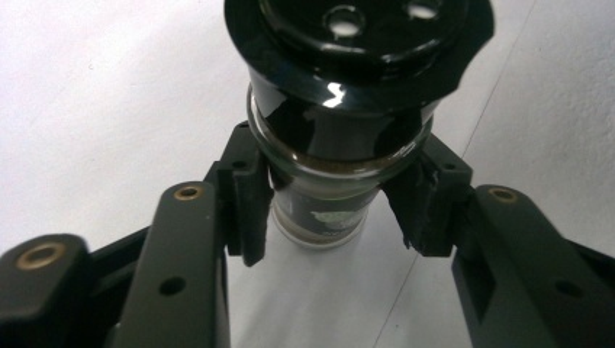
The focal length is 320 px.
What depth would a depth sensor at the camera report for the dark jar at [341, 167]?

approximately 5.6 cm

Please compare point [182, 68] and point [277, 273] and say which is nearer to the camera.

point [277, 273]

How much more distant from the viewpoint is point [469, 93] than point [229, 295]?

approximately 4.6 cm

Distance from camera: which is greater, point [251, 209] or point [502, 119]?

point [502, 119]

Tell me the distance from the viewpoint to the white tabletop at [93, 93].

approximately 16.4 cm

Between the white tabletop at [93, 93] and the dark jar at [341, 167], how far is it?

approximately 16.5 cm

